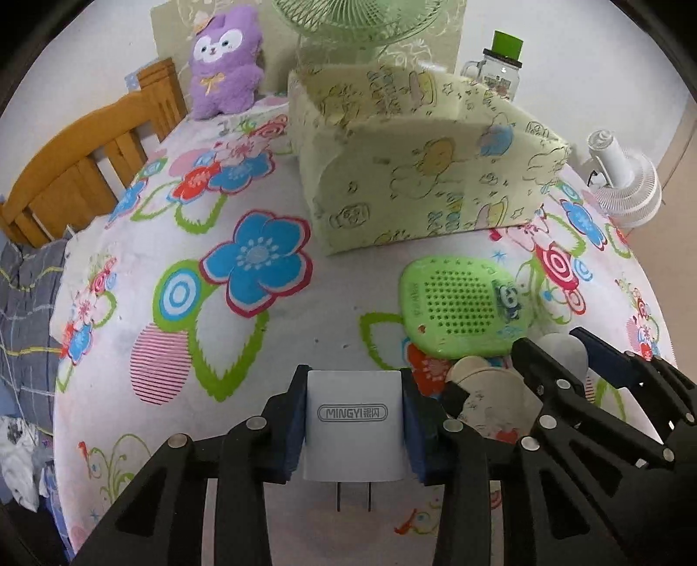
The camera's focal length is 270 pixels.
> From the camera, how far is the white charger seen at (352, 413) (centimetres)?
9.4 centimetres
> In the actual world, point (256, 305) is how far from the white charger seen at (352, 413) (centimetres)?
10.0 centimetres
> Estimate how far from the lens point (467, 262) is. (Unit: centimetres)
17.6 centimetres
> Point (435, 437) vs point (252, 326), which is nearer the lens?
Point (435, 437)
